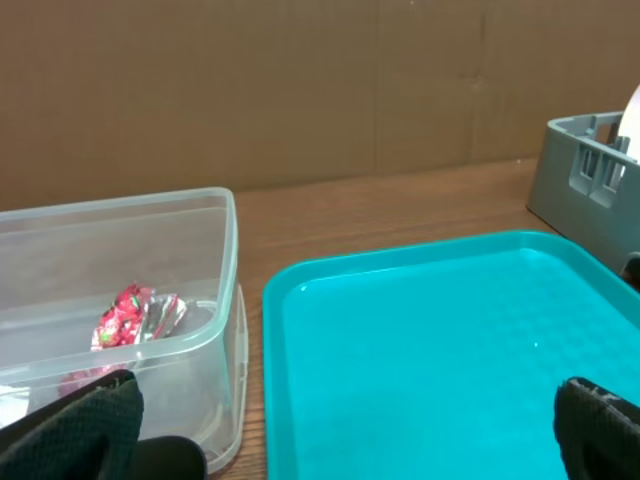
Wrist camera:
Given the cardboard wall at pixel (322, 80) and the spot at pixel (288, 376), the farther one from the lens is the cardboard wall at pixel (322, 80).
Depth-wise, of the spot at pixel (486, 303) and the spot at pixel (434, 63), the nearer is the spot at pixel (486, 303).
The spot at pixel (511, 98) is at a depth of 596 mm.
